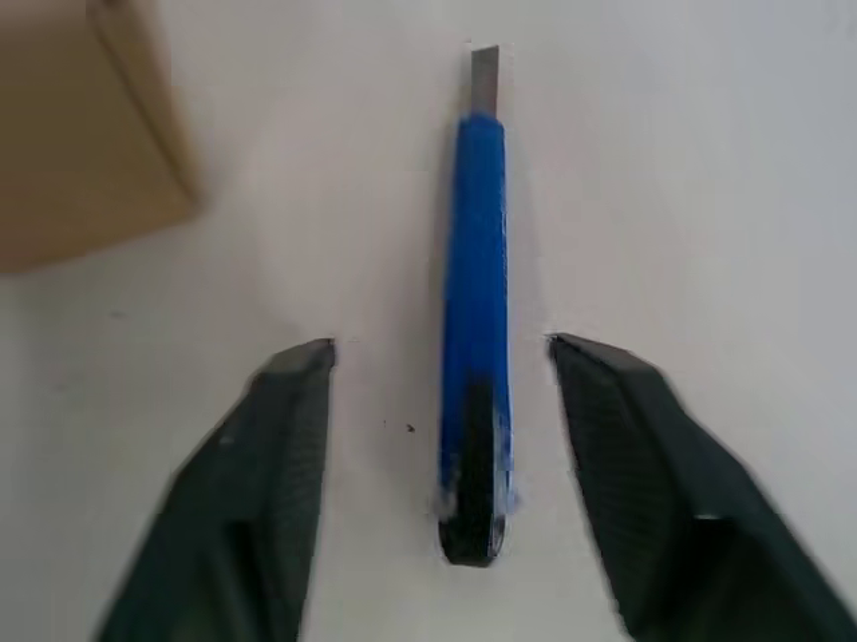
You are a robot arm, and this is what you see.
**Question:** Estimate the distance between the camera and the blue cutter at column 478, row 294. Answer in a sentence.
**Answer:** The depth of the blue cutter at column 478, row 294 is 0.126 meters.

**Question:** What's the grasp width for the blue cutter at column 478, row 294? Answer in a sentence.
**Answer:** The blue cutter at column 478, row 294 measures 0.015 meters across.

